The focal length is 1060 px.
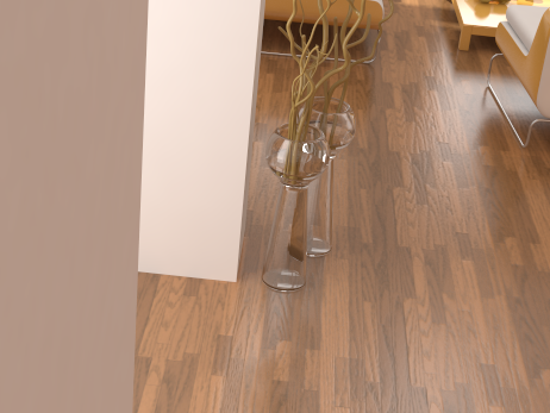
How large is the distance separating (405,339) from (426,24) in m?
3.17

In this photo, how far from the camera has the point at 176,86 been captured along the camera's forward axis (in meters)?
3.17

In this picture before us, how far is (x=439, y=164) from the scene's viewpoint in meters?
4.42

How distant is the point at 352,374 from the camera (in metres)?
3.12

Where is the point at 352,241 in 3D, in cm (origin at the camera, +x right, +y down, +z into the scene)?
(28, 12, 380)

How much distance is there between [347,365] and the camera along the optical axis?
10.3 feet

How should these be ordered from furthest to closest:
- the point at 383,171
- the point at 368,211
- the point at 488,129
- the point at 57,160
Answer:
the point at 488,129, the point at 383,171, the point at 368,211, the point at 57,160

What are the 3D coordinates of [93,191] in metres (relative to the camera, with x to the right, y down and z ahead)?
(-0.12, -0.01, 0.72)

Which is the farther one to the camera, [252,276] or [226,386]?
[252,276]

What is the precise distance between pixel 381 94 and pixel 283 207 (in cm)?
185

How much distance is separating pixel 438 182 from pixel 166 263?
133 centimetres

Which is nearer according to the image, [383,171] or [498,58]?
[383,171]

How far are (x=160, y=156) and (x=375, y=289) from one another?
850 mm

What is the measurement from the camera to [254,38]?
3087 mm

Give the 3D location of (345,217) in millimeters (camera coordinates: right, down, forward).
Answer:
(264, 39, 3948)

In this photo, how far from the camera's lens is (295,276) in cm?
345

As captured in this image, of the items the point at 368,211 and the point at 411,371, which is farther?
the point at 368,211

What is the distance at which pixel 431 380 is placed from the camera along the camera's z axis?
10.3 ft

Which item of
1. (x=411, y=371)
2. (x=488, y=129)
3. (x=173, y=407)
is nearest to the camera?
(x=173, y=407)

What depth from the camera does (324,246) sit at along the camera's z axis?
12.1 feet

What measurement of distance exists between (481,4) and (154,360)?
366cm

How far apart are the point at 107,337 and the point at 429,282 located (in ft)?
9.24

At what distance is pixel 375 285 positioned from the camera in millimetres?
3552
